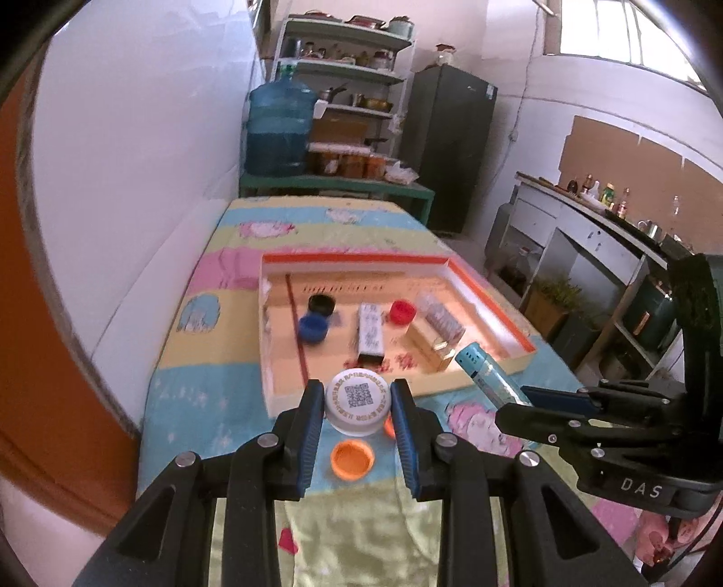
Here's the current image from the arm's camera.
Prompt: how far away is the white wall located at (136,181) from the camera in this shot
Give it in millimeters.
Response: 169 mm

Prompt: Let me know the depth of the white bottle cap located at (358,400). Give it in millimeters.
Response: 115 mm

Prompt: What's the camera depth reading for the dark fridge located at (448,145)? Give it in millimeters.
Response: 1788 mm

